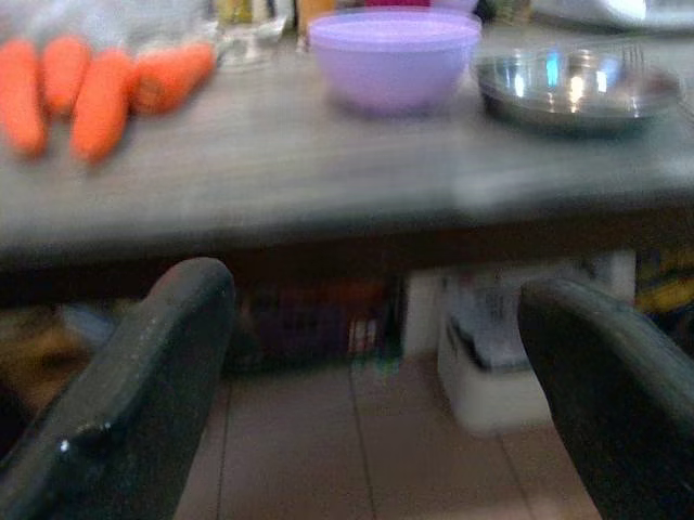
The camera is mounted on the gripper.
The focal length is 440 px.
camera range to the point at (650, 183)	28 cm
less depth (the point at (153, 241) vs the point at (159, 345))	the point at (159, 345)
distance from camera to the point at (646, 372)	6 cm
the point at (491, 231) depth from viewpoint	28 cm
